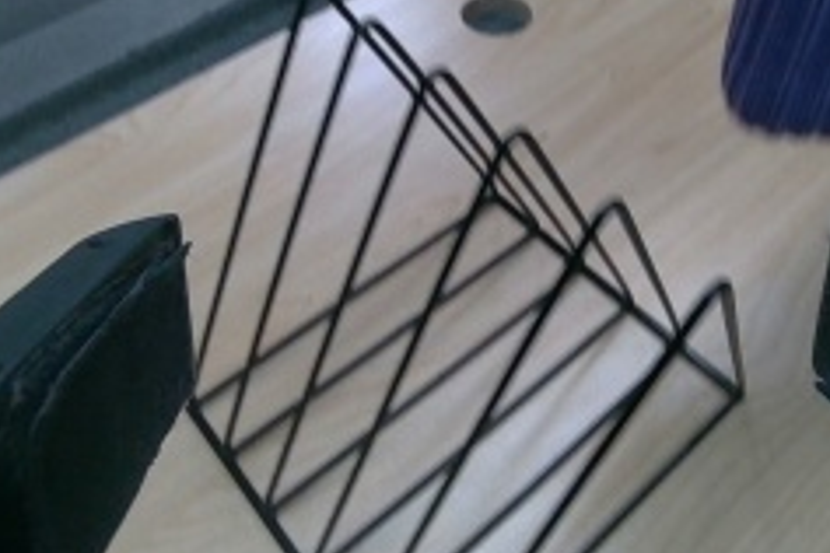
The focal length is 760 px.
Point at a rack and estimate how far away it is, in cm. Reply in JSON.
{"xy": [464, 393], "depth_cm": 34.0}
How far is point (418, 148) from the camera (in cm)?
43.9
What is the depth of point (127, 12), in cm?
153.3
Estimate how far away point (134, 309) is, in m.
0.079
